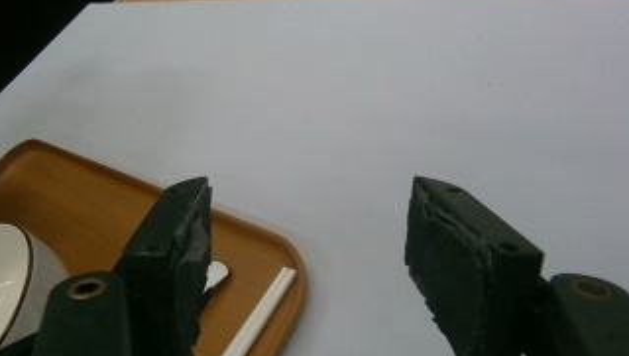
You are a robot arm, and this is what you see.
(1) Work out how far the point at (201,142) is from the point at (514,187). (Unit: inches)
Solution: 8.5 in
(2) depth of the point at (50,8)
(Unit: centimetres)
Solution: 67.4 cm
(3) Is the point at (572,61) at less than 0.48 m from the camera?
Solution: yes
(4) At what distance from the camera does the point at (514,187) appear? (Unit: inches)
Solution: 8.7 in
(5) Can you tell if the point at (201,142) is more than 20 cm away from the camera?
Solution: yes
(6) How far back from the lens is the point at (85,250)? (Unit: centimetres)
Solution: 29.4 cm
